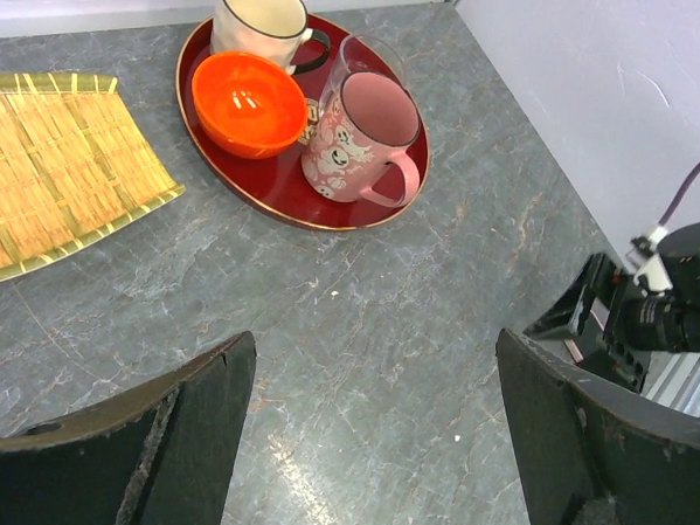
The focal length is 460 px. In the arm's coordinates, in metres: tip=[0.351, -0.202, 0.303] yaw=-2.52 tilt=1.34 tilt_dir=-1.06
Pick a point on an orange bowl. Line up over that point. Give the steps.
Orange bowl: pixel (250, 105)
Going straight down, the gripper lands at: (228, 435)
Offset right in the picture ~ -0.029 m (measured in the arm's xy plane; from this camera angle, the point appears right of the landing spot)
Offset up in the picture ~ 0.316 m
Picture right, in the arm's axes = (cos(yaw), sin(yaw)) = (cos(-2.52), sin(-2.52)) = (-0.813, -0.582)
Picture up, in the arm's axes = (-sin(yaw), cos(yaw)) = (0.582, -0.813)
Move = offset right * picture right + offset up * picture up = -0.029 * (-0.813, -0.582) + 0.316 * (0.582, -0.813) = (0.207, -0.240) m
New position = tip + move = (0.351, -0.202) + (0.207, -0.240) = (0.558, -0.442) m
Distance to move = sqrt(0.207**2 + (-0.240)**2) = 0.317 m
Lined up to begin with (within 0.02 m)? 0.317 >= 0.02, so no
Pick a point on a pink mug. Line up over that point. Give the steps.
Pink mug: pixel (369, 123)
Going straight down, the gripper lands at: (228, 435)
Offset right in the picture ~ 0.071 m
Offset up in the picture ~ 0.268 m
Picture right, in the arm's axes = (cos(yaw), sin(yaw)) = (cos(-2.52), sin(-2.52)) = (-0.813, -0.582)
Picture up, in the arm's axes = (-sin(yaw), cos(yaw)) = (0.582, -0.813)
Move = offset right * picture right + offset up * picture up = 0.071 * (-0.813, -0.582) + 0.268 * (0.582, -0.813) = (0.098, -0.259) m
New position = tip + move = (0.351, -0.202) + (0.098, -0.259) = (0.449, -0.461) m
Distance to move = sqrt(0.098**2 + (-0.259)**2) = 0.277 m
Lined up to begin with (within 0.02 m)? 0.277 >= 0.02, so no
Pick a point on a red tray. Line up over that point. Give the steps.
Red tray: pixel (271, 184)
Going straight down, the gripper lands at: (228, 435)
Offset right in the picture ~ 0.008 m
Offset up in the picture ~ 0.251 m
Picture right, in the arm's axes = (cos(yaw), sin(yaw)) = (cos(-2.52), sin(-2.52)) = (-0.813, -0.582)
Picture up, in the arm's axes = (-sin(yaw), cos(yaw)) = (0.582, -0.813)
Move = offset right * picture right + offset up * picture up = 0.008 * (-0.813, -0.582) + 0.251 * (0.582, -0.813) = (0.140, -0.209) m
New position = tip + move = (0.351, -0.202) + (0.140, -0.209) = (0.491, -0.411) m
Distance to move = sqrt(0.140**2 + (-0.209)**2) = 0.252 m
Lined up to begin with (within 0.02 m)? 0.252 >= 0.02, so no
